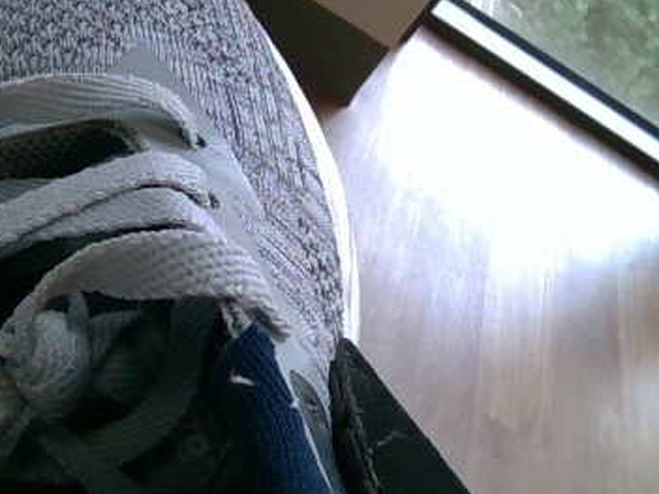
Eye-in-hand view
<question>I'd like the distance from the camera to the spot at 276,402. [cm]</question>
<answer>7.3 centimetres</answer>
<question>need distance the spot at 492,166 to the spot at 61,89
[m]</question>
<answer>1.186 metres</answer>
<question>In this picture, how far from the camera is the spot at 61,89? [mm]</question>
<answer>111 millimetres</answer>
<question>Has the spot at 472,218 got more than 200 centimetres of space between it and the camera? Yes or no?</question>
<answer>No</answer>
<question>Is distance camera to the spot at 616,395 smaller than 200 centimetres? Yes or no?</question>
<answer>Yes</answer>
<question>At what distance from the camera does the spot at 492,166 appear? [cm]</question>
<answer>125.1 centimetres</answer>
